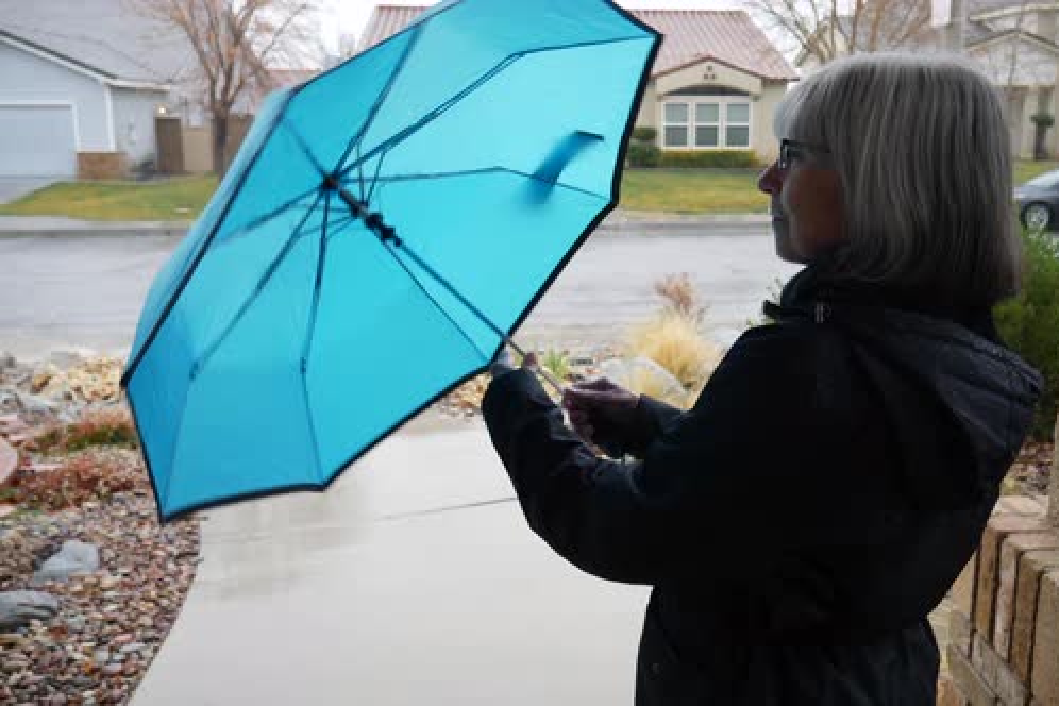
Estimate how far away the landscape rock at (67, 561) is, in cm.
441.4
